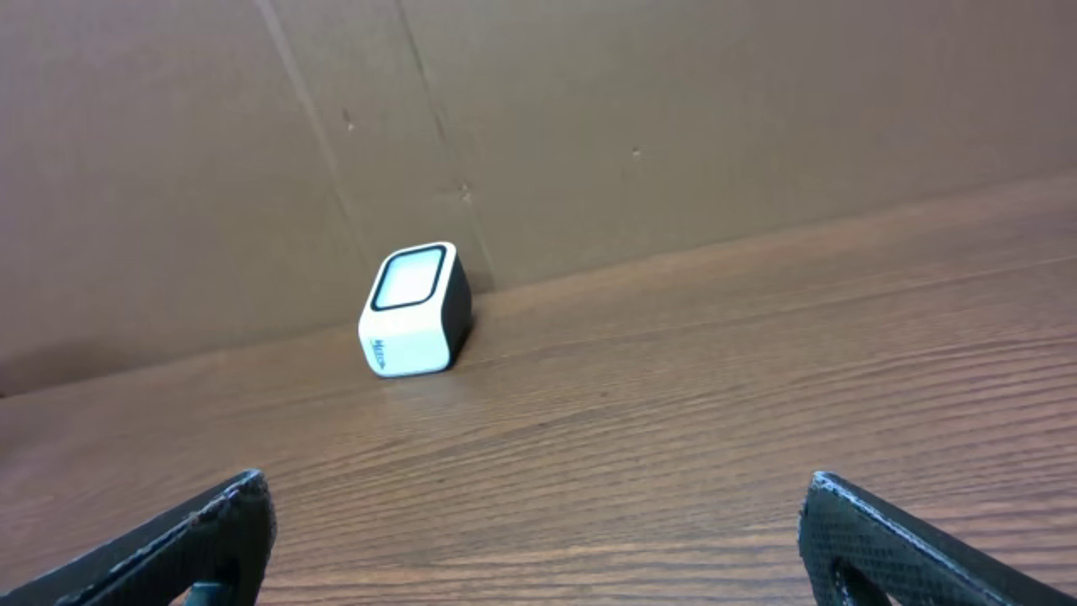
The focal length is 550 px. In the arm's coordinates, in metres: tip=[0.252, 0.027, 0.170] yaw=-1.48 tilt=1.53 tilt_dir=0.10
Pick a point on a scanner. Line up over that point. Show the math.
Scanner: at (416, 312)
Spot straight below the gripper: below the picture
Error right in the picture ≈ -0.152 m
Error up in the picture ≈ 0.379 m
Picture right, in the arm's axes = (cos(yaw), sin(yaw)) = (cos(-1.48), sin(-1.48)) = (0.091, -0.996)
Picture up, in the arm's axes = (-sin(yaw), cos(yaw)) = (0.996, 0.091)
Move = error right × picture right + error up × picture up = -0.152 × (0.091, -0.996) + 0.379 × (0.996, 0.091) = (0.364, 0.186) m
Goal = tip + move = (0.252, 0.027) + (0.364, 0.186) = (0.616, 0.213) m
Length of the move = √(0.364² + 0.186²) = 0.409 m
Already lined up (within 0.02 m)? 0.409 ≥ 0.02, so no
